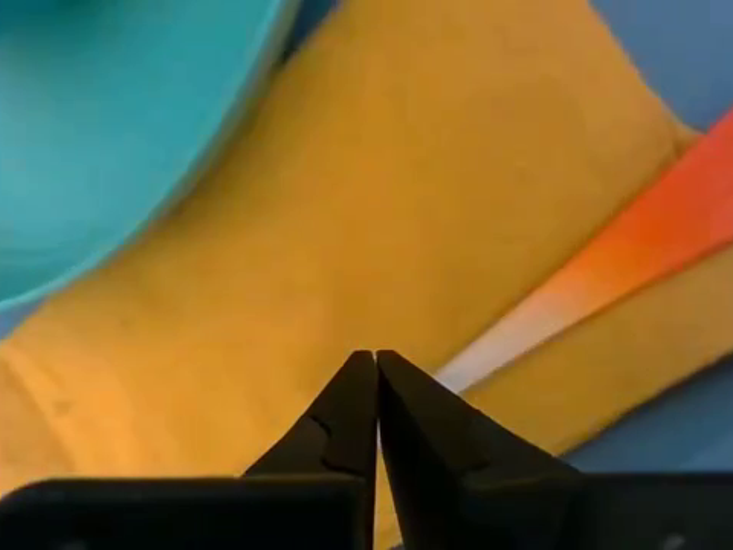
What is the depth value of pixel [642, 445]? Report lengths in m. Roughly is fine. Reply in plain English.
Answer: Looking through the camera, pixel [642, 445] is about 0.10 m away.
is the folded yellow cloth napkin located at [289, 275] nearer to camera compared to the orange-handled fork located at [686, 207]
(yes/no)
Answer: No.
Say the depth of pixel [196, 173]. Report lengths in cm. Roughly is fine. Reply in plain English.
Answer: The estimated depth of pixel [196, 173] from the camera is 12 cm.
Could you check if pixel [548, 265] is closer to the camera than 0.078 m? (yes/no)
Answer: No.
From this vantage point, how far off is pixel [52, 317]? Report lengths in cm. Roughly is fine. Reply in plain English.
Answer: The z-distance from the camera to pixel [52, 317] is 16 cm.
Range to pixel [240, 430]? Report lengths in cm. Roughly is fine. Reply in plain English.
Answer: The distance from the camera to pixel [240, 430] is 14 cm.
